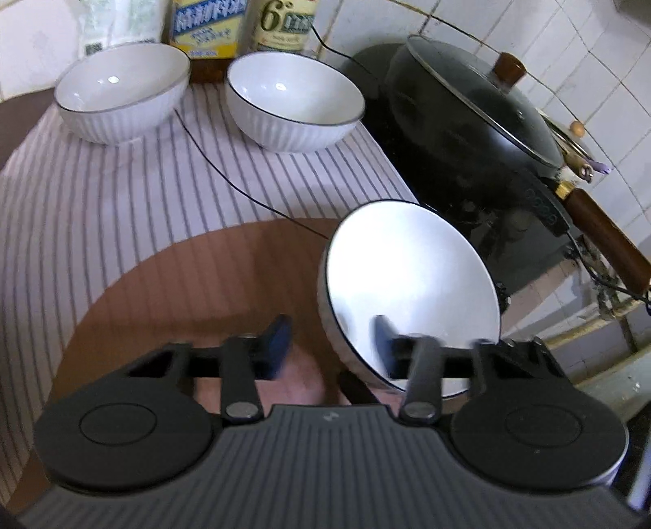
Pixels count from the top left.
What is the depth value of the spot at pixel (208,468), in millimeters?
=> 43 millimeters.
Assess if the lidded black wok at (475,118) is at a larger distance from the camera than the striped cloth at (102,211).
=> Yes.
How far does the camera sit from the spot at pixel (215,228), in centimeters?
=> 19.5 centimeters.
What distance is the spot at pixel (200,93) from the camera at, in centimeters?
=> 26.0 centimeters.
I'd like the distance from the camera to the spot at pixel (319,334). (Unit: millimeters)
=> 185 millimeters.
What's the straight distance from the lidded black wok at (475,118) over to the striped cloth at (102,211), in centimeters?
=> 30.8 centimeters.
